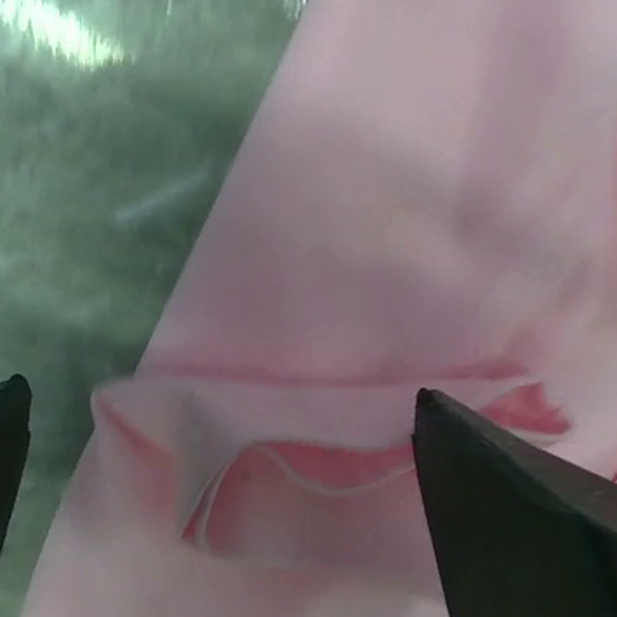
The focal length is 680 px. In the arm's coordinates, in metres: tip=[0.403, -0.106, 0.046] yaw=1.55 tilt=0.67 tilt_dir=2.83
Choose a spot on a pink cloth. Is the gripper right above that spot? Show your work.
Pink cloth: at (515, 193)
Spot straight below the gripper: (205, 370)
Error right in the picture ≈ 0.084 m
Error up in the picture ≈ 0.044 m
Picture right, in the arm's axes = (cos(yaw), sin(yaw)) = (cos(1.55), sin(1.55)) = (0.021, 1.000)
Picture up, in the arm's axes = (-sin(yaw), cos(yaw)) = (-1.000, 0.021)
Move = error right × picture right + error up × picture up = 0.084 × (0.021, 1.000) + 0.044 × (-1.000, 0.021) = (-0.042, 0.085) m
Goal = tip + move = (0.403, -0.106) + (-0.042, 0.085) = (0.361, -0.021) m
Length of the move = √((-0.042)² + 0.085²) = 0.095 m
Lined up (within 0.02 m)? 0.095 ≥ 0.02, so no
